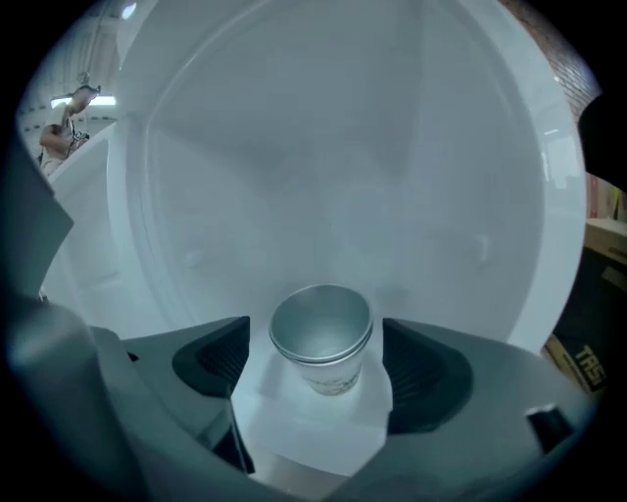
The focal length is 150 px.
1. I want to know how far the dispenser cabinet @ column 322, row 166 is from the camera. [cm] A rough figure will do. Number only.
18
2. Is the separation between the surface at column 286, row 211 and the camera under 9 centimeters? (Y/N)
N
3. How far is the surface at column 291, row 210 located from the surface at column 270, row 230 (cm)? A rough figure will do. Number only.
4
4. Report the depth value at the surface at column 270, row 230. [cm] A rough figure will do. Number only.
20
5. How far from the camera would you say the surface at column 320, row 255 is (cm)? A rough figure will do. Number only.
21
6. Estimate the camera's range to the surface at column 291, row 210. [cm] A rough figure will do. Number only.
19
